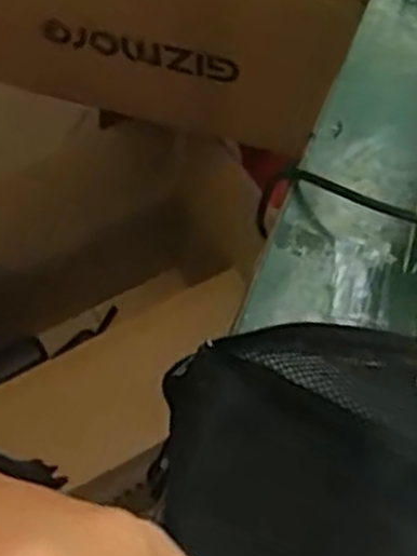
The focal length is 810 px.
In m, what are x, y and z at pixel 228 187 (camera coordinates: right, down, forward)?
(0.028, -0.129, 1.143)

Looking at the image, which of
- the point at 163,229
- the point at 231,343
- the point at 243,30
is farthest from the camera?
the point at 163,229

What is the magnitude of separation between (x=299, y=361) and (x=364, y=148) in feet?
0.641

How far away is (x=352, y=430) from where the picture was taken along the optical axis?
0.495 metres

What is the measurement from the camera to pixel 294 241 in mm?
571

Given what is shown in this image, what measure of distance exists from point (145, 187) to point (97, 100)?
10.01 inches

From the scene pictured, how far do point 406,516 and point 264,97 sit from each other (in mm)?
546

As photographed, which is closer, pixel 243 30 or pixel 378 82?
pixel 378 82

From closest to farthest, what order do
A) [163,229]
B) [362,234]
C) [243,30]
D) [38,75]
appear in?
[362,234], [243,30], [38,75], [163,229]

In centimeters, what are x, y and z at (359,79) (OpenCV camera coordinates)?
(12.5, -16.4, 66.1)

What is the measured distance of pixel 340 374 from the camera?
20.22 inches

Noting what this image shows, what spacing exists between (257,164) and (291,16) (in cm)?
23.0

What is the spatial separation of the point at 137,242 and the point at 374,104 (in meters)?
0.627

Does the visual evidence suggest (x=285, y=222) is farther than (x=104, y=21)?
No

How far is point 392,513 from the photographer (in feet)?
1.536

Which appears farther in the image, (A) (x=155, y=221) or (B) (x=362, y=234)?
(A) (x=155, y=221)

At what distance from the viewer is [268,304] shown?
0.557 metres

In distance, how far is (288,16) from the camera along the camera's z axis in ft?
2.622

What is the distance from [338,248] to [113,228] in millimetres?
706

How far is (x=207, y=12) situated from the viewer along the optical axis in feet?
2.697

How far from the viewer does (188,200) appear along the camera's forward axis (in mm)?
1177

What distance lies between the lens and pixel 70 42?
91.0cm

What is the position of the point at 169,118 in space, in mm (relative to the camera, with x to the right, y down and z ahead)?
(-48, -193, 962)
